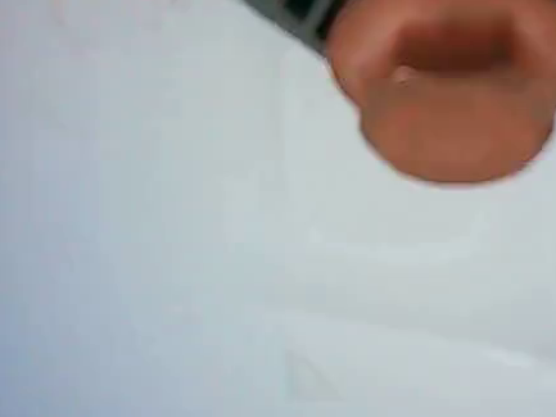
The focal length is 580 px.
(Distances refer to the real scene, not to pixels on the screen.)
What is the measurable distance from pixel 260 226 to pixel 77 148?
79mm

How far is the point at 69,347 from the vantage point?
0.803 ft

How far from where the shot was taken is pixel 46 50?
22.9 cm

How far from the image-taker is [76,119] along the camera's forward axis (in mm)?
233

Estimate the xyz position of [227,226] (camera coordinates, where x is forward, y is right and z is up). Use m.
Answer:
(0.237, -0.020, -0.007)

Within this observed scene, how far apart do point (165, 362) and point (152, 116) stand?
103mm

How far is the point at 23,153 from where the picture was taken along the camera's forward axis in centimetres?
23.6

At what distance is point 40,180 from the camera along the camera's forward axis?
238 mm

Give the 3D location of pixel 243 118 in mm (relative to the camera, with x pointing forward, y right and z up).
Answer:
(229, -14, 35)

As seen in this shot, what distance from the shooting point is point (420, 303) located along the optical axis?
0.770 ft

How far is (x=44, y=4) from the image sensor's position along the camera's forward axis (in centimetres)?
22.5

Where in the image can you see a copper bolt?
(456, 73)

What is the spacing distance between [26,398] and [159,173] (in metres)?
0.103

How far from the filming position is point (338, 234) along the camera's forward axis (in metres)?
0.232
